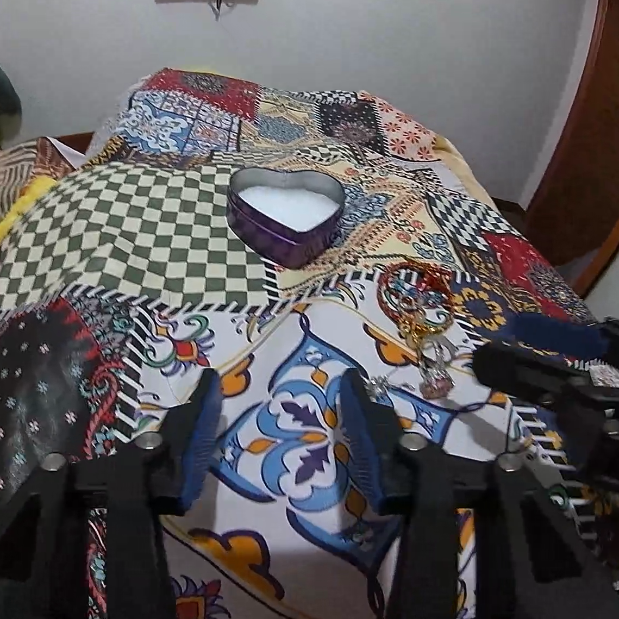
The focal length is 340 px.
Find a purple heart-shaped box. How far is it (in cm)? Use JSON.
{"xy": [287, 246], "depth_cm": 24.3}
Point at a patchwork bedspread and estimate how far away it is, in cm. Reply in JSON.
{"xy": [124, 285], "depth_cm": 20.8}
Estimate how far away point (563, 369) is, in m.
0.082
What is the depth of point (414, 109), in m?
1.389
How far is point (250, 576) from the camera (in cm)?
9.0
